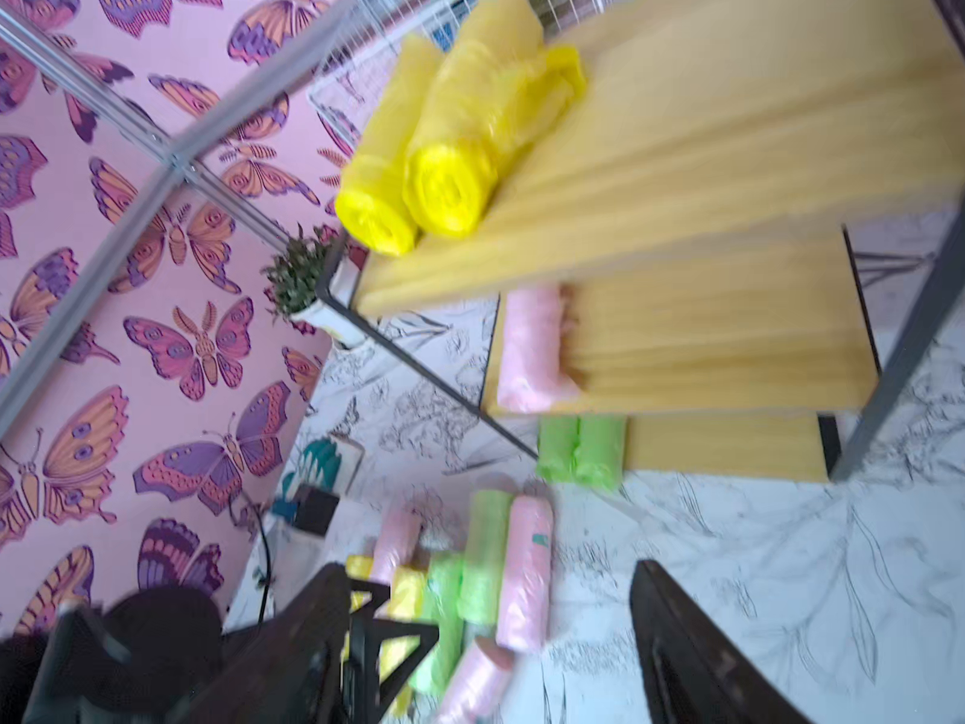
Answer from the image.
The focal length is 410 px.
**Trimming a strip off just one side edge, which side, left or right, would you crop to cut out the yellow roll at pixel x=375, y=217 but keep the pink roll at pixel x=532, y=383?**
left

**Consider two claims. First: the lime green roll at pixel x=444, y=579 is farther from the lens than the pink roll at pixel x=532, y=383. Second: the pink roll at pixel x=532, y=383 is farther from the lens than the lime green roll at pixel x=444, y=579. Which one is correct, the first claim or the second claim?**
the first claim

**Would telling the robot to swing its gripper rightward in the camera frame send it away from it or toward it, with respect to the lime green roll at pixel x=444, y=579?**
away from it

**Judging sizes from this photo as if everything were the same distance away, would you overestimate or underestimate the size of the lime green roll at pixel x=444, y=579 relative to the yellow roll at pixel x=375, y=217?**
underestimate

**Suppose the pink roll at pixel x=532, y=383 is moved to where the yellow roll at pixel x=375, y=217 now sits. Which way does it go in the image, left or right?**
left

